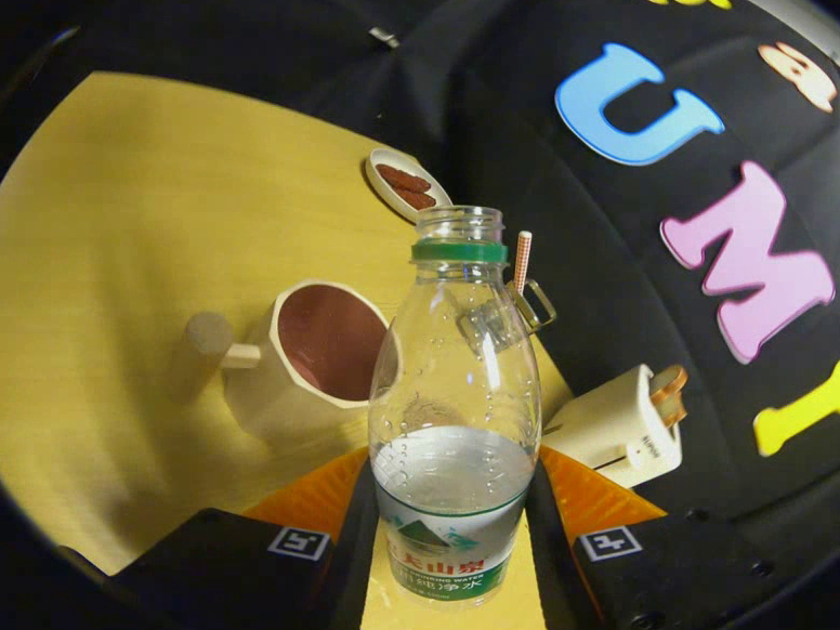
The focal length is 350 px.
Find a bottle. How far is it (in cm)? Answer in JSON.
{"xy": [456, 380], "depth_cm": 9.9}
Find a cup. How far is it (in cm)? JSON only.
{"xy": [292, 396], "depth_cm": 14.5}
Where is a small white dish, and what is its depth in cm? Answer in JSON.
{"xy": [384, 156], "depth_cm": 65.0}
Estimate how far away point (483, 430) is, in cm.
9.8
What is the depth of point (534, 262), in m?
0.71
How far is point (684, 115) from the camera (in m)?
0.50
